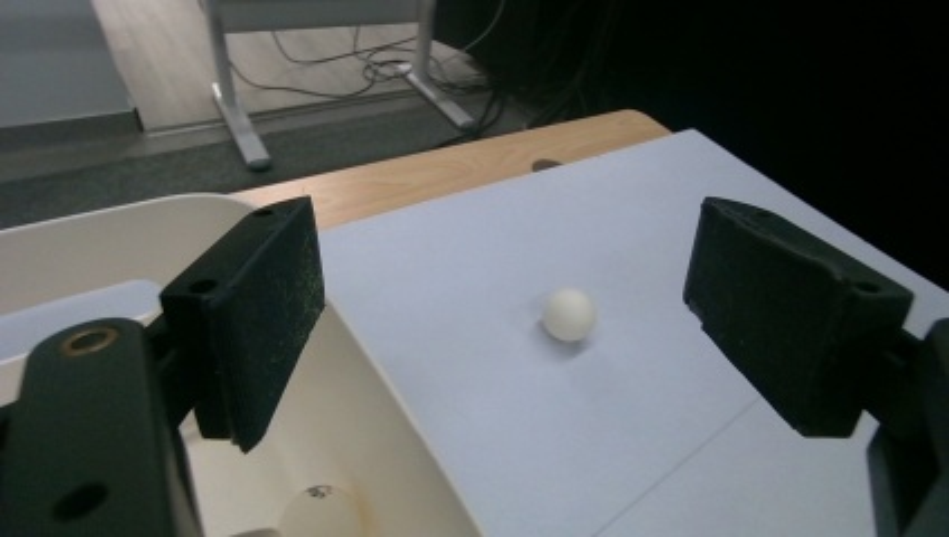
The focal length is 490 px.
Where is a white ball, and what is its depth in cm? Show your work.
Position in the image: (567, 309)
Opposite edges: (546, 304), (592, 327)
Apparent span = sqrt((592 - 546)^2 + (327 - 304)^2) = 51 px
Real span: about 3.7 cm
Distance = focal length * real span / apparent span = 490 * 3.7 / 51 = 35.5 cm
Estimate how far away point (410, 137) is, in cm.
182.3
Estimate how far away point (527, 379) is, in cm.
34.2
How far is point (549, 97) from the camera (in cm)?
192.5
